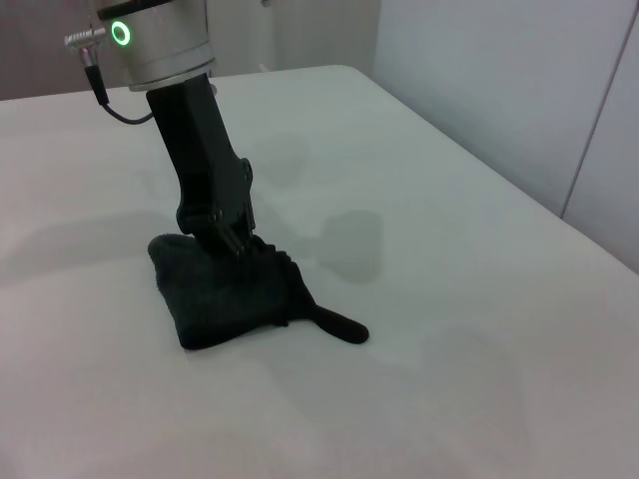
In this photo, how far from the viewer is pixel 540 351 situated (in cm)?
42.0

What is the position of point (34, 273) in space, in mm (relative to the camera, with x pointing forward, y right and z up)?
(447, -213, -24)

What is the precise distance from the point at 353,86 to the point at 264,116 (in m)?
0.147

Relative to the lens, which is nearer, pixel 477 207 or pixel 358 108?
pixel 477 207

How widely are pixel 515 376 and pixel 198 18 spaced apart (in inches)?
11.63

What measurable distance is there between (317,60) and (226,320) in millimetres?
840

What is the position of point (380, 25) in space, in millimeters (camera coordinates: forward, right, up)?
(844, 76, 300)

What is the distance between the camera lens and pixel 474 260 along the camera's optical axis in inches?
19.59

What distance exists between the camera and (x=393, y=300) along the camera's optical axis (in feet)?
1.477

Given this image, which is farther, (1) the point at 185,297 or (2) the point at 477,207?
(2) the point at 477,207

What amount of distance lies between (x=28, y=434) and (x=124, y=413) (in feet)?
0.168

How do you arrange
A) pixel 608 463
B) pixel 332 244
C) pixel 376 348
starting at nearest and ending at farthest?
pixel 608 463, pixel 376 348, pixel 332 244

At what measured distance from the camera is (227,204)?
39.0 cm

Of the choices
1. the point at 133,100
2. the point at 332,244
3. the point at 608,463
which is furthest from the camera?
the point at 133,100

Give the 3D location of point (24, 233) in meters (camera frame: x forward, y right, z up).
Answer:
(0.484, -0.239, 0.007)

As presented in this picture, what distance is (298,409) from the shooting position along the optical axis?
0.365 metres

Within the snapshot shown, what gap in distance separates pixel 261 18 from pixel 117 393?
1182 mm

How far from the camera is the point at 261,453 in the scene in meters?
0.339

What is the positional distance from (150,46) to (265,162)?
0.910 ft

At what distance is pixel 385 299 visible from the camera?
45.1 centimetres

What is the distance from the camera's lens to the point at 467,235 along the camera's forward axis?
0.526 m

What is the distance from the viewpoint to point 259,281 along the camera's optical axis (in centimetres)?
42.4

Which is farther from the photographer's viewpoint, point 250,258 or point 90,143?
point 90,143
